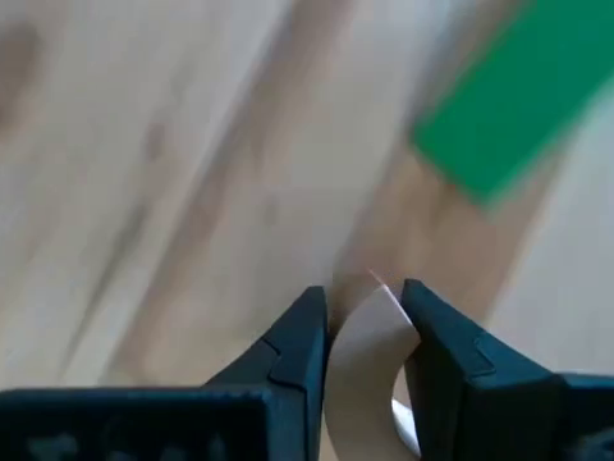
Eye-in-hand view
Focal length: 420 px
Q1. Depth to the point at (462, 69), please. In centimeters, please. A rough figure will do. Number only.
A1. 11

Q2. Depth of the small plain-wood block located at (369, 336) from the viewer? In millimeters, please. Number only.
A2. 83

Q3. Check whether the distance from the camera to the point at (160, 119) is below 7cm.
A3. No

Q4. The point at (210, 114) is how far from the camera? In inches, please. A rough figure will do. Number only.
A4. 5

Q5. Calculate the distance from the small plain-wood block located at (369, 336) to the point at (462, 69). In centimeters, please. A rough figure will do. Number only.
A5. 8

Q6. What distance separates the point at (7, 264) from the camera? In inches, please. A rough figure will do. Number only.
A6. 5

